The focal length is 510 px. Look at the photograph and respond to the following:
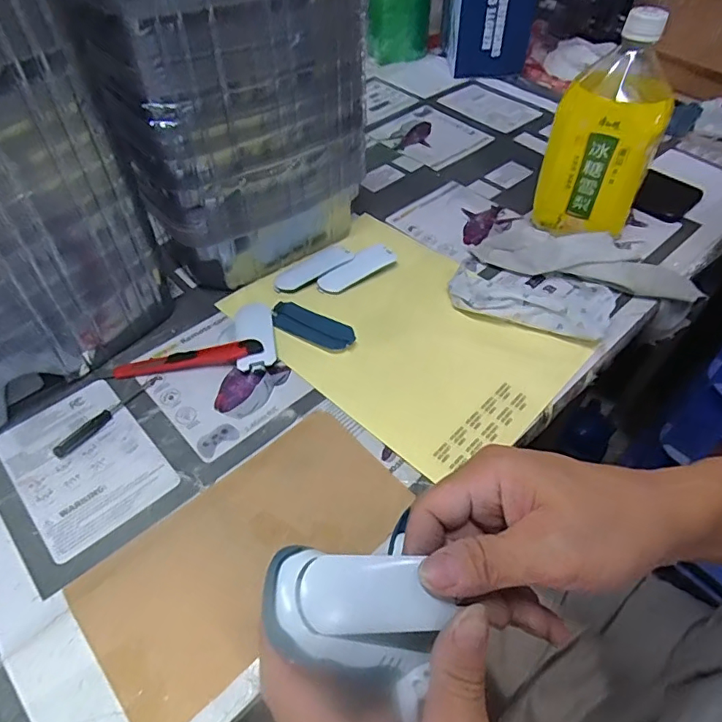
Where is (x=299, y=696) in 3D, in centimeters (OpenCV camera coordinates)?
(-2.7, 14.7, 22.4)

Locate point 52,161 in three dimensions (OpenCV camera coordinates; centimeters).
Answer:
(-19.5, -12.6, 32.4)

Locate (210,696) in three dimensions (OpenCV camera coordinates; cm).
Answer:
(-8.5, 18.8, 28.7)

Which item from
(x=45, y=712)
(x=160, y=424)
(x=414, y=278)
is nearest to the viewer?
(x=45, y=712)

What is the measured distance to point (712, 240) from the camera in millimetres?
555

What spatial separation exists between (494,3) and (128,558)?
0.828 meters

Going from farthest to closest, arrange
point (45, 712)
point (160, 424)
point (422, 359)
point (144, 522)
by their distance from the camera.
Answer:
point (422, 359), point (160, 424), point (144, 522), point (45, 712)

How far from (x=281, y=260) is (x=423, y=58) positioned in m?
0.553

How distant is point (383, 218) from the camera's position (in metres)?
0.578

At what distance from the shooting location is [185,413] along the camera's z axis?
0.409m

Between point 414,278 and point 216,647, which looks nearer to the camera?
point 216,647

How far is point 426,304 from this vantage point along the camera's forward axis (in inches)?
19.33

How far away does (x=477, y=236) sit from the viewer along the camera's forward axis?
55.6 centimetres

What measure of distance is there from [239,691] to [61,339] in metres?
0.277

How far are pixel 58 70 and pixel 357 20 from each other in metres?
0.223

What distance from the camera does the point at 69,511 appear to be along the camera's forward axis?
13.96 inches

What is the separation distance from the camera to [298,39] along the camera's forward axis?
37.2 cm

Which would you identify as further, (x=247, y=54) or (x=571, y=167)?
(x=571, y=167)

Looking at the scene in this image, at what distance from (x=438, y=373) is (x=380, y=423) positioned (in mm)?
74

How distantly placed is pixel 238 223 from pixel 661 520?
0.379 metres

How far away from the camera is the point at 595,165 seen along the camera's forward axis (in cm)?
48.1

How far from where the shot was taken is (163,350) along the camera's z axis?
0.447m

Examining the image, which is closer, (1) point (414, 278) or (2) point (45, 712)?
(2) point (45, 712)
